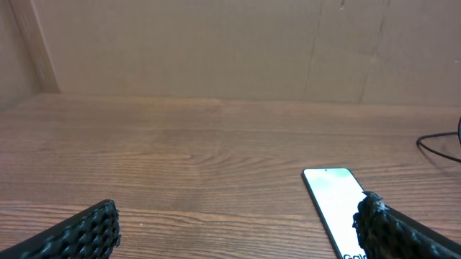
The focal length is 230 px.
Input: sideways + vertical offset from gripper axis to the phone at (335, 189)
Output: right: 0.147 m, then down: 0.148 m
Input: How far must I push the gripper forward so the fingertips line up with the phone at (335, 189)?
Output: approximately 0.187 m
